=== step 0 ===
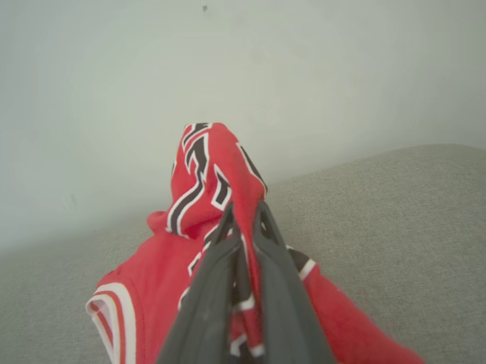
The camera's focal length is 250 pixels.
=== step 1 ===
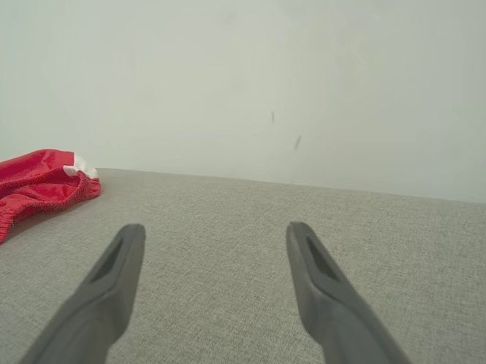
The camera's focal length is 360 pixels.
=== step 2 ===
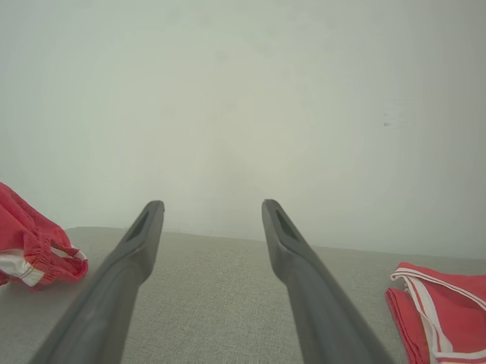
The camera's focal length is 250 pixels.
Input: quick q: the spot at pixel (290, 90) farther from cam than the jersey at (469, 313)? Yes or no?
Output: yes
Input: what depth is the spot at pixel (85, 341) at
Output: Approximately 49 mm.
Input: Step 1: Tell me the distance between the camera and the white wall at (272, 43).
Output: I'd estimate 437 mm.
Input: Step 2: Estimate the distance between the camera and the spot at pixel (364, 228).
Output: The spot at pixel (364, 228) sits about 527 mm away.
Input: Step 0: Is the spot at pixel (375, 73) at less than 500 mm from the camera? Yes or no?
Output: yes
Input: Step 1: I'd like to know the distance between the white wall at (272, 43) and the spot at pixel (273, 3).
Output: I'd say 40 mm.
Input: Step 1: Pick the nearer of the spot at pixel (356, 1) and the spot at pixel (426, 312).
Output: The spot at pixel (426, 312) is closer to the camera.
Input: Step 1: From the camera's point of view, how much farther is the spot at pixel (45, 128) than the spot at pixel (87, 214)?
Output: The spot at pixel (45, 128) is 402 mm farther back.
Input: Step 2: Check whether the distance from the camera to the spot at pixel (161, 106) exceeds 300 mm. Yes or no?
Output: yes
